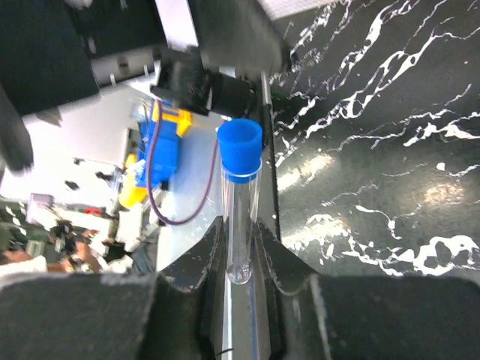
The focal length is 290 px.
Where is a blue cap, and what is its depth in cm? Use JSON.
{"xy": [238, 135], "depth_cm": 8.1}
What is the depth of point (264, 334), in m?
0.065
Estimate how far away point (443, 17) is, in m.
0.229
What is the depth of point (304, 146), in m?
0.353
